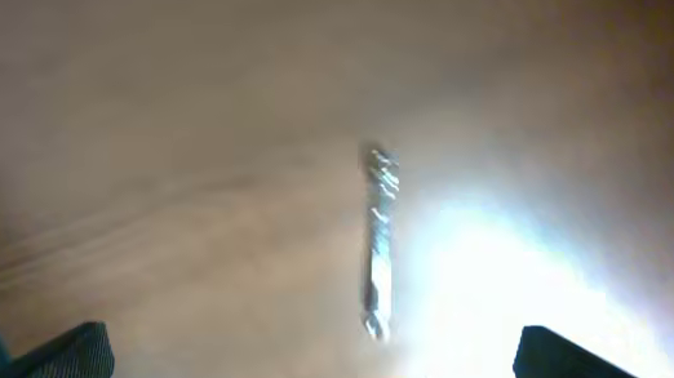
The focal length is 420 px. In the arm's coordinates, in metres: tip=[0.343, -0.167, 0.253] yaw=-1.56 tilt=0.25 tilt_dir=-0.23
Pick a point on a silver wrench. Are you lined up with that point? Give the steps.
Silver wrench: pixel (377, 239)
Where the gripper would land: (295, 176)
Gap right in the picture ≈ 0.072 m
Gap up in the picture ≈ -0.056 m
Picture right, in the arm's axes = (cos(yaw), sin(yaw)) = (cos(-1.56), sin(-1.56)) = (0.011, -1.000)
Picture up, in the arm's axes = (-sin(yaw), cos(yaw)) = (1.000, 0.011)
Move = gap right * picture right + gap up * picture up = 0.072 * (0.011, -1.000) + (-0.056) * (1.000, 0.011) = (-0.055, -0.073) m
Target = tip + move = (0.343, -0.167) + (-0.055, -0.073) = (0.288, -0.240) m
Length of the move = sqrt((-0.055)^2 + (-0.073)^2) = 0.091 m
Lined up (within 0.02 m)? 0.091 >= 0.02, so no
